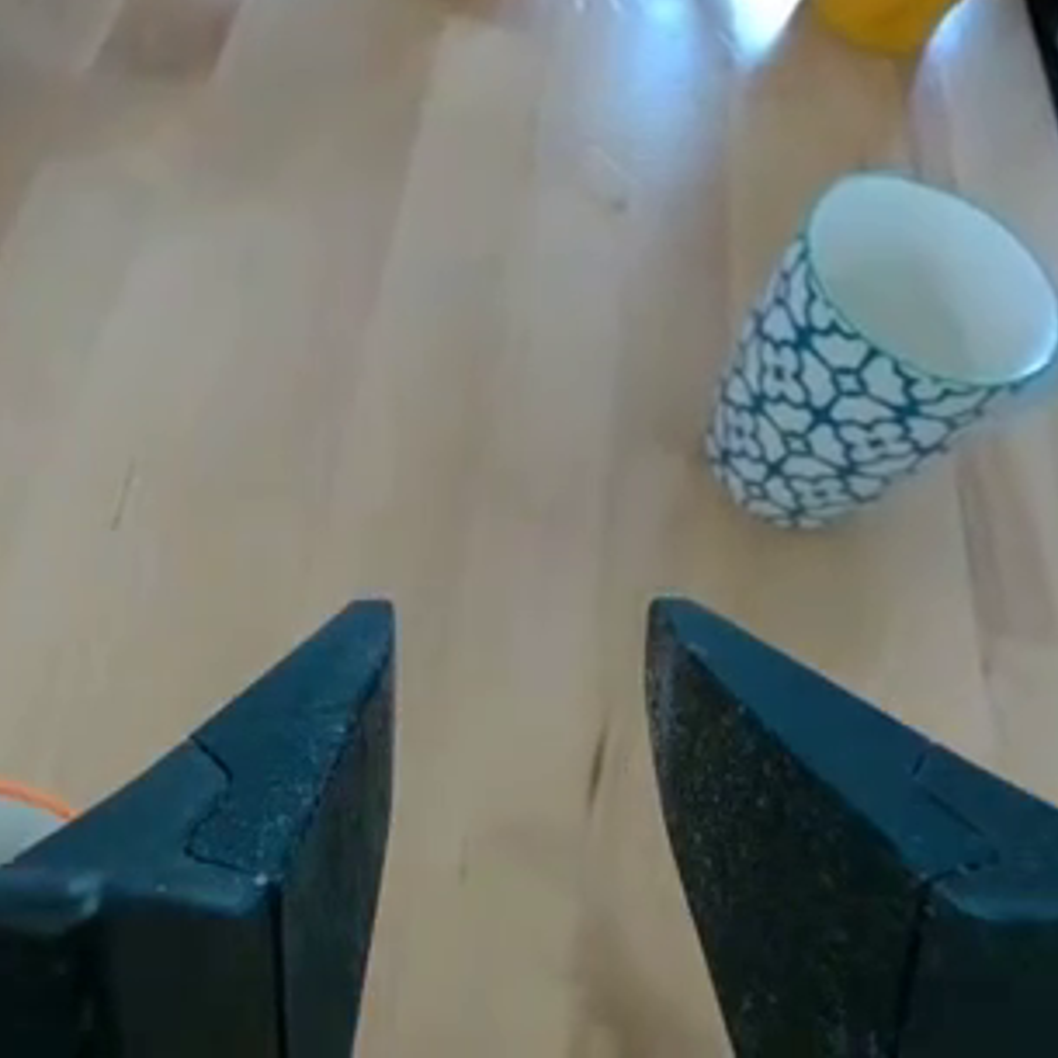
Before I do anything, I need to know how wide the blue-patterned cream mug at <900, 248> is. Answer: 11.4 centimetres.
